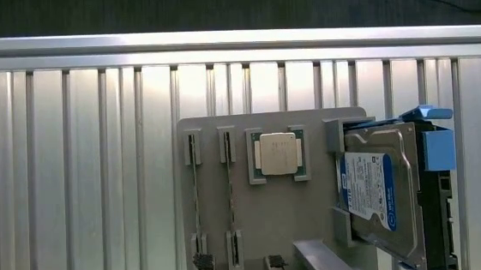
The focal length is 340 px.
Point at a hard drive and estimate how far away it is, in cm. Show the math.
Pixel: (396, 199)
Endpoints: (390, 123), (401, 261)
Size in the image = sqrt((401 - 390)**2 + (261 - 123)**2) = 138 px
Actual size ~ 10.1 cm
Depth = focal length * actual size / size in the image = 340 * 10.1 / 138 = 24.9 cm
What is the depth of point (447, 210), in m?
0.22
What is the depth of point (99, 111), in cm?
37.3
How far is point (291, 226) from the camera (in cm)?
36.4
